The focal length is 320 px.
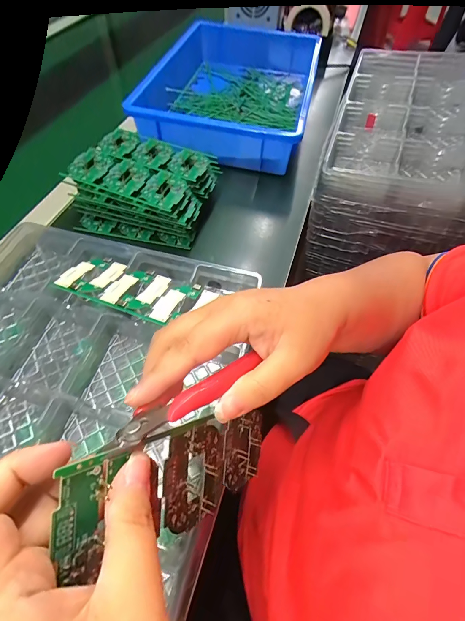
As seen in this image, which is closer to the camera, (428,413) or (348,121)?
(428,413)

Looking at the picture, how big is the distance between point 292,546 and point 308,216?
42.6 centimetres

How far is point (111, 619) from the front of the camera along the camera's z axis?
0.11m

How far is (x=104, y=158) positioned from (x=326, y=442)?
1.467 feet

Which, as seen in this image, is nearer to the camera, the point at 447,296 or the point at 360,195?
the point at 447,296

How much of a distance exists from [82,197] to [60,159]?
3.958 ft

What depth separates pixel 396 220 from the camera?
43.9 cm

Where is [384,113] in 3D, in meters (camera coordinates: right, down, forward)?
(0.220, -0.286, 0.467)

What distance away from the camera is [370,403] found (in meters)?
0.24

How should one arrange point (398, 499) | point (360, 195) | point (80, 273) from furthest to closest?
point (360, 195)
point (80, 273)
point (398, 499)

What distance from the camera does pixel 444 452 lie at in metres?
0.19

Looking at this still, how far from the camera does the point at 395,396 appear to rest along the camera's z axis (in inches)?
8.86

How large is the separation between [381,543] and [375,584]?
18 mm

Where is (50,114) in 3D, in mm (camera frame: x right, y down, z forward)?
(-719, -773, 1271)

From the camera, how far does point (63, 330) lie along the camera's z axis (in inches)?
14.03

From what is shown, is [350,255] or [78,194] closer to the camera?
[78,194]

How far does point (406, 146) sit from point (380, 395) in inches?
14.57

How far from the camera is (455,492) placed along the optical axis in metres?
0.17

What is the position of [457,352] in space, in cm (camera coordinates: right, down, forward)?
(14.9, 2.8, 21.3)

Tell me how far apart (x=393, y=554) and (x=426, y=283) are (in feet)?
0.76

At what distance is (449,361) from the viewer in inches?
8.39

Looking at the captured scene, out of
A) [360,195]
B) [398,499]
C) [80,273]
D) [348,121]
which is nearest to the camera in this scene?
[398,499]

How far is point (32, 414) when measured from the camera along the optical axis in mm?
315
